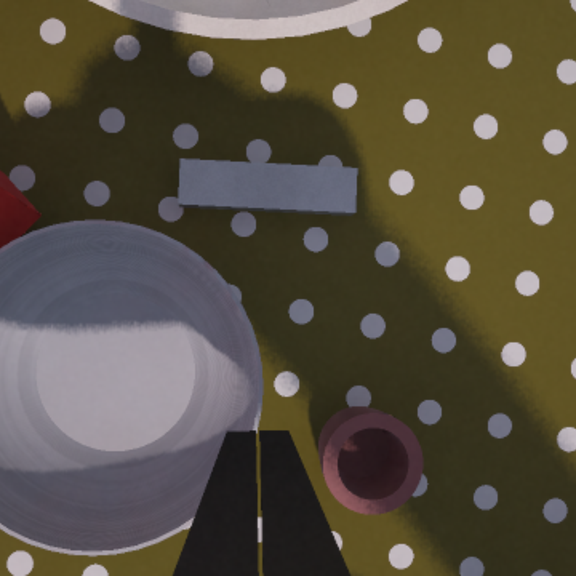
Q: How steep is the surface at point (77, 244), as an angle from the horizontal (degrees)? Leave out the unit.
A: 60
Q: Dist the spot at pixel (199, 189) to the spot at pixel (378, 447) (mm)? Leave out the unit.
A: 110
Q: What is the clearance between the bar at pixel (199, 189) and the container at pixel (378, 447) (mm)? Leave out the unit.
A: 67
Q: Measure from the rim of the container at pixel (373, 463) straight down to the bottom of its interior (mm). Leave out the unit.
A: 17
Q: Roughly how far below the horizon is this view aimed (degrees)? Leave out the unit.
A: 83
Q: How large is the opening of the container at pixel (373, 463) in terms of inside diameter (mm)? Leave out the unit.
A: 23
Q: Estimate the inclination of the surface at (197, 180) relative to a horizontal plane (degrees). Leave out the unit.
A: 0
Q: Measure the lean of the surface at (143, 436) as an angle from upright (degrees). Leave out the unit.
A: 89
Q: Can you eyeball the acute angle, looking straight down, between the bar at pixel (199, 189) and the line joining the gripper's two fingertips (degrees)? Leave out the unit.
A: 4
